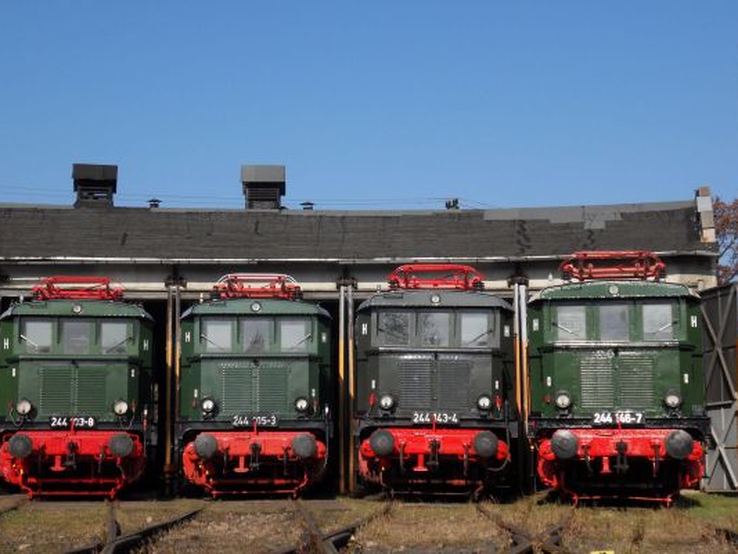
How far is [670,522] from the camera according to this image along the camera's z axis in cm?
1375

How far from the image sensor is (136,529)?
42.8 ft

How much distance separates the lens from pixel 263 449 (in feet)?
56.9

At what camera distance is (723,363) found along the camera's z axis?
19983mm

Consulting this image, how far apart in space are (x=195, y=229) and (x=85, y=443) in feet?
28.6

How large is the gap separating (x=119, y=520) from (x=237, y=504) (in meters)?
2.84

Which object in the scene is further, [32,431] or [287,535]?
[32,431]

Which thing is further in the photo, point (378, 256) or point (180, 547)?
point (378, 256)

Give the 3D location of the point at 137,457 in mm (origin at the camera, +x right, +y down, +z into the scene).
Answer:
(-3756, 2935, 18073)

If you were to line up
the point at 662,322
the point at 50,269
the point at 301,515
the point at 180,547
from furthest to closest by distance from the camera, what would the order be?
the point at 50,269, the point at 662,322, the point at 301,515, the point at 180,547

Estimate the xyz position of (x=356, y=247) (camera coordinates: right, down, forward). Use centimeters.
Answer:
(-28, -67, 2503)

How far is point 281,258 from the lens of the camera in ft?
78.5

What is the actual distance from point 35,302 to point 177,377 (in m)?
2.70

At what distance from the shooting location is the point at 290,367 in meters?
18.2

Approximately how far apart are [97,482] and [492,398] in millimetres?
6594

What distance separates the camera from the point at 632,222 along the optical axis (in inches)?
1028

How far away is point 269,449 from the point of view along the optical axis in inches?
683

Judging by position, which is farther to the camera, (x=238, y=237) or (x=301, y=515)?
(x=238, y=237)

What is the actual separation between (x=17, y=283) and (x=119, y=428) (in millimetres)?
6913

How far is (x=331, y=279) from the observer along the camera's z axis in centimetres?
2426

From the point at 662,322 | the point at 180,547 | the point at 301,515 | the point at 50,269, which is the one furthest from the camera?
the point at 50,269

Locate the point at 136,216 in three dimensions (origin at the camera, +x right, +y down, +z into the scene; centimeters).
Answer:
(-538, -139, 2575)

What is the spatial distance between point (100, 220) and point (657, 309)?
1376 cm
